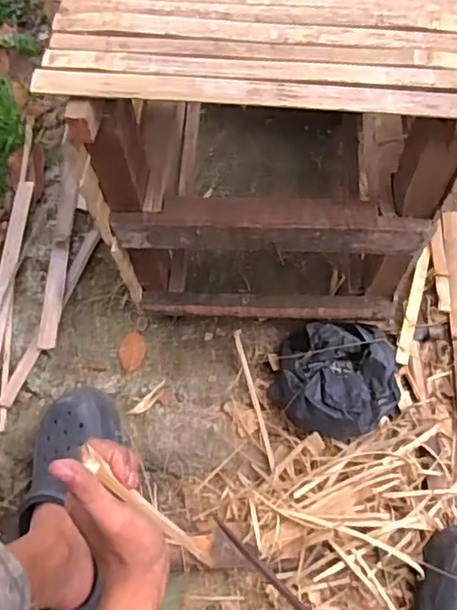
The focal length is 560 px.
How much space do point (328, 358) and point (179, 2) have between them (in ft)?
1.624

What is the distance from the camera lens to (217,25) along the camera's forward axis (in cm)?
50.0

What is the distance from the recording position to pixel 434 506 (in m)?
0.745

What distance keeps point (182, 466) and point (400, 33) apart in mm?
611

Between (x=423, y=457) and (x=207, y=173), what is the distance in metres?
0.584

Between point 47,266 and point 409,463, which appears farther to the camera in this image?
point 47,266

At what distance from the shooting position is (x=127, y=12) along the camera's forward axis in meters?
0.510

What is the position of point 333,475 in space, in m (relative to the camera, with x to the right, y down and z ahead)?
(0.147, 0.235, 0.763)

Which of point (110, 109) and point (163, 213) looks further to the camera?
point (163, 213)

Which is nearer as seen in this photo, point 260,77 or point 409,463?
point 260,77

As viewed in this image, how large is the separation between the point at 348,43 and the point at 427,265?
1.603 ft

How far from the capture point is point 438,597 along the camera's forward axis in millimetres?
671

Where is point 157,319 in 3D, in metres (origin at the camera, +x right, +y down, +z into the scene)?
(-0.109, 0.023, 0.884)

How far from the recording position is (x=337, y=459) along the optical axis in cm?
77.1

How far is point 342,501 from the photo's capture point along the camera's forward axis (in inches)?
28.99

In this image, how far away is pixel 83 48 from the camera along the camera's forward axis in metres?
0.492

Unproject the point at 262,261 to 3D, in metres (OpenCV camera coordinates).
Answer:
(0.058, -0.072, 0.920)

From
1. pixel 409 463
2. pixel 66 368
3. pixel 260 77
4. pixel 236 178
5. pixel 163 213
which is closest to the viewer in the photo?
pixel 260 77

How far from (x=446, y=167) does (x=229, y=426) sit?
0.465m

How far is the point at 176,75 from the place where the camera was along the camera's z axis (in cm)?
47.5

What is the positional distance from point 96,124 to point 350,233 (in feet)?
0.973

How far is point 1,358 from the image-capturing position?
85.6cm

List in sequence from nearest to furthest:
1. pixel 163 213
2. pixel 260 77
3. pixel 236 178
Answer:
pixel 260 77, pixel 163 213, pixel 236 178
